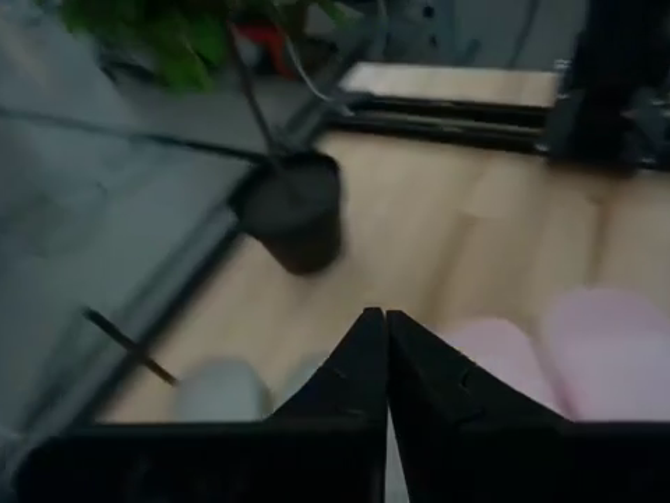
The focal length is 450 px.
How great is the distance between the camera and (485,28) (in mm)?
2951

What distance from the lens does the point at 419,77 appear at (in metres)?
0.761

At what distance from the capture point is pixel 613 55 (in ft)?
1.461

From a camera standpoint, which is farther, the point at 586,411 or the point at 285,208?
the point at 285,208

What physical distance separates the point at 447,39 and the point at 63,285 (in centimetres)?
250.4

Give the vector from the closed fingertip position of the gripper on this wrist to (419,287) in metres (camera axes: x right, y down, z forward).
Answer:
(0.078, 0.018, 0.371)

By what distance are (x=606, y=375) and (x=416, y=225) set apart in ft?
0.987

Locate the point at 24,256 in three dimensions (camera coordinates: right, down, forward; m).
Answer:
(-1.623, 0.026, 2.371)

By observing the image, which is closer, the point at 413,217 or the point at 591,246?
the point at 591,246

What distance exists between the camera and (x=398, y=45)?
297.9cm

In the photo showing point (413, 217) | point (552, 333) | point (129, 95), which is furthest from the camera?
point (129, 95)

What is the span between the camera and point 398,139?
2.204 ft

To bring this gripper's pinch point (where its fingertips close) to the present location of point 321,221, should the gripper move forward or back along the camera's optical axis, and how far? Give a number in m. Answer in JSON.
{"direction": "forward", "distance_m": 0.344}

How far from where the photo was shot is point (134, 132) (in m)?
3.017

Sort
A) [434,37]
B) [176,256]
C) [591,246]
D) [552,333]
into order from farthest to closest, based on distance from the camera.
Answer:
1. [434,37]
2. [176,256]
3. [591,246]
4. [552,333]

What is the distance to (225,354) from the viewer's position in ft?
1.569

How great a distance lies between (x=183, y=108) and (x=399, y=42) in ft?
4.989

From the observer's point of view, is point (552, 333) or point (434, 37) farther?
point (434, 37)

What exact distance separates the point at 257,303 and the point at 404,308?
16.9 cm

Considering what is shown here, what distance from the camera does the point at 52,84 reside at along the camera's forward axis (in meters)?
3.921

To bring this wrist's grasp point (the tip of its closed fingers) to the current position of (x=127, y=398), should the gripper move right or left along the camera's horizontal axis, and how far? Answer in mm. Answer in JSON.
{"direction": "left", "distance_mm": 217}

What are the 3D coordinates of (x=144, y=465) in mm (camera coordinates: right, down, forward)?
(-15, 17, 36)

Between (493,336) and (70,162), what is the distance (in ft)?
10.632

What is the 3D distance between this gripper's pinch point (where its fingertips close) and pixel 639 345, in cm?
25.8

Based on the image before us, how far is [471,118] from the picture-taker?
649mm

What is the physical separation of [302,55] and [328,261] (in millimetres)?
2801

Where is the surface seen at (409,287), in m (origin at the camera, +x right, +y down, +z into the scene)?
(0.080, 0.038, 0.483)
